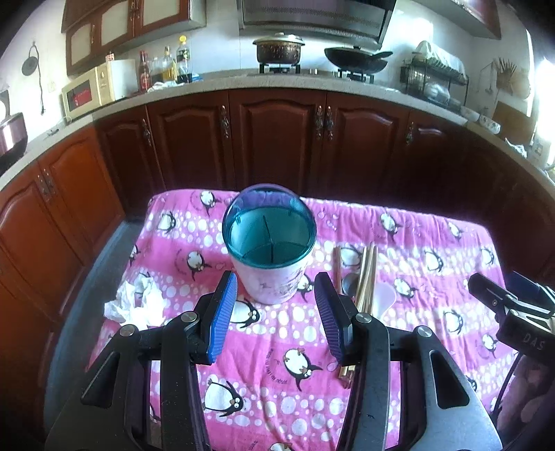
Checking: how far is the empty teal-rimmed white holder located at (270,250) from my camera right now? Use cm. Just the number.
28.3

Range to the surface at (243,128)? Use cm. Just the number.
84.1

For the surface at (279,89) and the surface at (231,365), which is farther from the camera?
surface at (279,89)

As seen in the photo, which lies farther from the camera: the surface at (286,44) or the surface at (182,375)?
surface at (286,44)

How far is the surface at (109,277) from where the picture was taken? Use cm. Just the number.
89.8

